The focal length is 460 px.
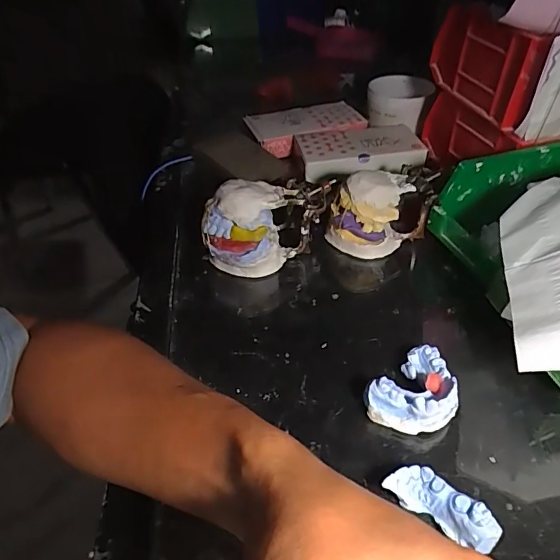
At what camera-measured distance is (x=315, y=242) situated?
19.35 inches

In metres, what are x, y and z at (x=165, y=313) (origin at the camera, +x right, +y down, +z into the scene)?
(-0.103, 0.030, 0.413)

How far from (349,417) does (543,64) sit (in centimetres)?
33.5

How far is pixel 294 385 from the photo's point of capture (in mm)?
347

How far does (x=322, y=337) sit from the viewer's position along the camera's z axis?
38.0 centimetres

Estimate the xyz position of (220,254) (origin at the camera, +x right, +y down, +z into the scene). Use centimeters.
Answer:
(-5.6, -2.4, 43.2)

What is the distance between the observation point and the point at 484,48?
1.600ft

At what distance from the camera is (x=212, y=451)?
0.217 meters

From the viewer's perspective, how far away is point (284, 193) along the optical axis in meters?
0.443

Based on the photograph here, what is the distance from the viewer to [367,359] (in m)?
0.361

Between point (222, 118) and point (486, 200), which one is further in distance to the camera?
point (222, 118)

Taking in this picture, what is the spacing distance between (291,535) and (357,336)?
0.231m

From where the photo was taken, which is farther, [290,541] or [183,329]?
[183,329]

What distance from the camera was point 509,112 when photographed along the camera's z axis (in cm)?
43.4

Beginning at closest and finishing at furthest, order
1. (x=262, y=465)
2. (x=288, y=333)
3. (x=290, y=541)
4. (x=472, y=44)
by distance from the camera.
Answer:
(x=290, y=541), (x=262, y=465), (x=288, y=333), (x=472, y=44)

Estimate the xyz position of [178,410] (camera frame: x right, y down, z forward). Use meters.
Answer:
(-0.052, 0.067, 0.237)

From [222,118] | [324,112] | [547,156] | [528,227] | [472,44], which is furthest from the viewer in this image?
[222,118]

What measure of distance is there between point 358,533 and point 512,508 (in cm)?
16.9

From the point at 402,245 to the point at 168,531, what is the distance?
336 millimetres

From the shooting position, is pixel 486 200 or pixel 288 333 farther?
pixel 486 200

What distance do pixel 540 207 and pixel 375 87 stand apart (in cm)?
37.0

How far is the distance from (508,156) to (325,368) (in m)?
0.262

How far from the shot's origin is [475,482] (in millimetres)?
291
